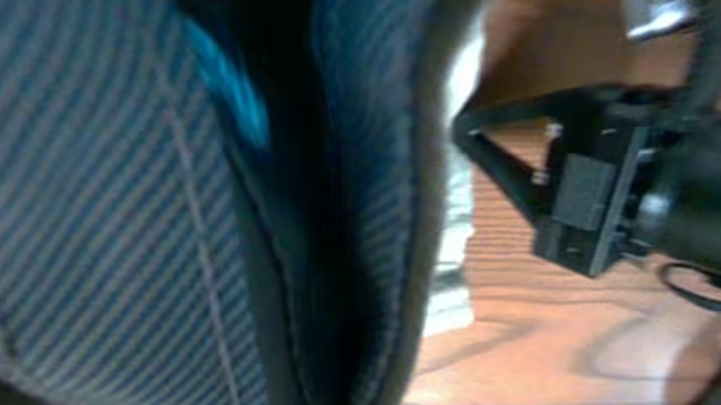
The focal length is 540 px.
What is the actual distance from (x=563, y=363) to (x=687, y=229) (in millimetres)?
185

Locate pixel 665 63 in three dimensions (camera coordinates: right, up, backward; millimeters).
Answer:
(170, 77, -314)

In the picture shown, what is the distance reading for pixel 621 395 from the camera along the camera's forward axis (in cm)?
37.8

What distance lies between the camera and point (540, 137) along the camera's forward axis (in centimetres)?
30.4

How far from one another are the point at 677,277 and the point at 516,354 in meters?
0.120

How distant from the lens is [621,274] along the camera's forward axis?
0.347 meters

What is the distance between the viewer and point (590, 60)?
30.1cm

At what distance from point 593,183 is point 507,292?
0.462ft

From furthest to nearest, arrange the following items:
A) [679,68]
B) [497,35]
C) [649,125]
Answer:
1. [679,68]
2. [497,35]
3. [649,125]

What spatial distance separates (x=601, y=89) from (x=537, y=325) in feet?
0.567

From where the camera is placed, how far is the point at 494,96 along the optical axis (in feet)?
0.957

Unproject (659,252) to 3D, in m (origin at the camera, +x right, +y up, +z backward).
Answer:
(0.115, -0.020, -0.213)

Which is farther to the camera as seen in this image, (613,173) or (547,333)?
(547,333)

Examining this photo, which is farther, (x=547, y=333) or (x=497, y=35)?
(x=547, y=333)

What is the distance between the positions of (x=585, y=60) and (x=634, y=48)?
30 mm

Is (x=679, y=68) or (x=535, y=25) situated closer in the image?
(x=535, y=25)

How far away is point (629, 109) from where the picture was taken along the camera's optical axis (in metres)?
0.195

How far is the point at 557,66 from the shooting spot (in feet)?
0.973

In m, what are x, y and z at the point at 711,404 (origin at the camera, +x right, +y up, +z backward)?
(0.256, -0.148, -0.394)

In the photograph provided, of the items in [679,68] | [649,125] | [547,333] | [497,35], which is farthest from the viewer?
[547,333]

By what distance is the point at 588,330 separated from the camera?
0.353 metres

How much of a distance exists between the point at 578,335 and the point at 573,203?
180 millimetres

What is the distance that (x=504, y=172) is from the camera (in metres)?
0.262
